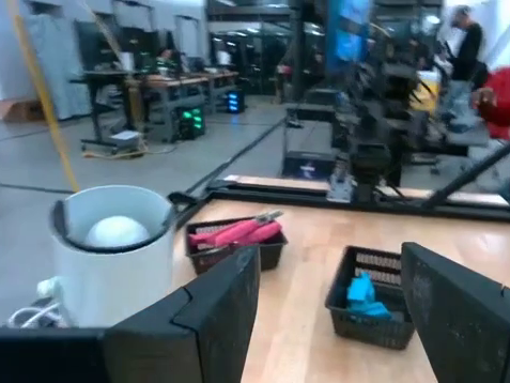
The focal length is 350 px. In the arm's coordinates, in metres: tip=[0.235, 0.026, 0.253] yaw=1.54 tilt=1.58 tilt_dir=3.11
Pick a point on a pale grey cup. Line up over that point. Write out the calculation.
Pale grey cup: at (112, 277)
Spot straight below the gripper: below the image
Offset right in the image: about -0.175 m
Offset up in the image: about 0.169 m
Image right, in the arm's axes = (cos(yaw), sin(yaw)) = (cos(1.54), sin(1.54)) = (0.031, 1.000)
Image up, in the arm's axes = (-sin(yaw), cos(yaw)) = (-1.000, 0.031)
Move = offset right * image right + offset up * image up = -0.175 * (0.031, 1.000) + 0.169 * (-1.000, 0.031) = (-0.174, -0.170) m
Target = tip + move = (0.235, 0.026) + (-0.174, -0.170) = (0.061, -0.144) m
Distance to move = sqrt((-0.174)^2 + (-0.170)^2) = 0.243 m
Lined up to begin with (within 0.02 m)? 0.243 >= 0.02, so no
